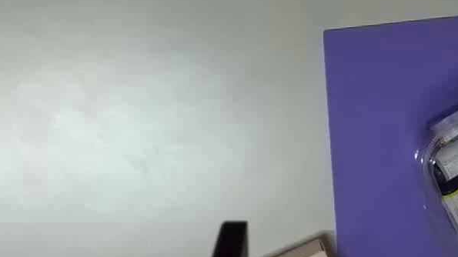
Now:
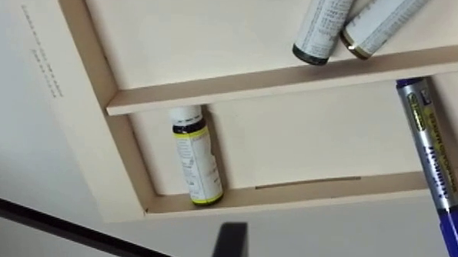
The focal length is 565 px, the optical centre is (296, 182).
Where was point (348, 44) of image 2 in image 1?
out of view
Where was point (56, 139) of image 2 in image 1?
out of view
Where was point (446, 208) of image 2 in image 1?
out of view
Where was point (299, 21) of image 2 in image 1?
out of view
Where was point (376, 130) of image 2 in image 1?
out of view
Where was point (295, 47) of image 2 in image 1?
out of view
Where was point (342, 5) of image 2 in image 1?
out of view
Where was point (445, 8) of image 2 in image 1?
out of view
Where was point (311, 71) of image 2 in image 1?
out of view
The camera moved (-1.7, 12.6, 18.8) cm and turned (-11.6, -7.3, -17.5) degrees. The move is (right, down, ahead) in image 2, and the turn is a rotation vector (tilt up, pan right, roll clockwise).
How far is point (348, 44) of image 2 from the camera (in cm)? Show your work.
In image 1: out of view, so can't triangulate
Estimated depth ≈ 33.8 cm
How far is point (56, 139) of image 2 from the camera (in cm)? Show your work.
In image 1: out of view, so can't triangulate
Estimated depth ≈ 43.1 cm
